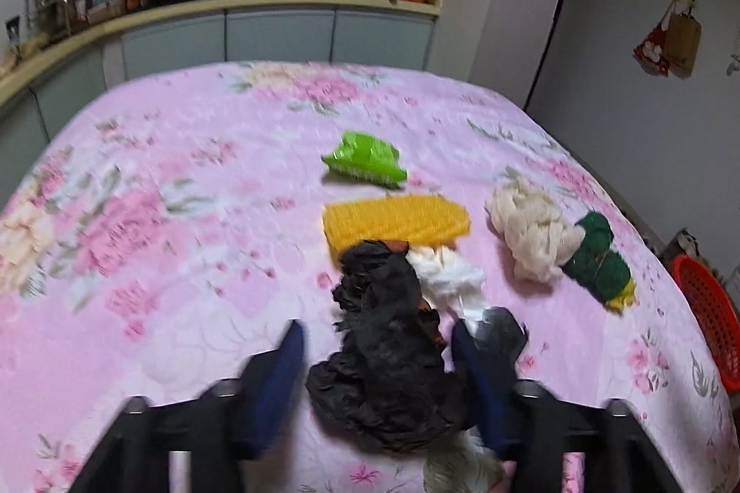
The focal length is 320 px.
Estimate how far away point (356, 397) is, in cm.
10.4
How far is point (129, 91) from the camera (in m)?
0.29
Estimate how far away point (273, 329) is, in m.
0.14
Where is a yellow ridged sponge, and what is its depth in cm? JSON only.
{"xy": [396, 220], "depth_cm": 17.5}
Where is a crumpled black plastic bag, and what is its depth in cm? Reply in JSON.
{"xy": [386, 361], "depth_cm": 9.9}
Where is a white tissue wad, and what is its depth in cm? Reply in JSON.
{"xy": [448, 278], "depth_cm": 15.5}
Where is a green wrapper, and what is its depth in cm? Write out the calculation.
Position in the image: (365, 161)
Opposite edges: (333, 150), (401, 167)
Span in pixels = √((401 − 333)² + (167 − 150)²) = 70 px
Physical span ≈ 5.0 cm
Distance from the camera = focal length × physical span / span in pixels = 320 × 5.0 / 70 = 22.9 cm
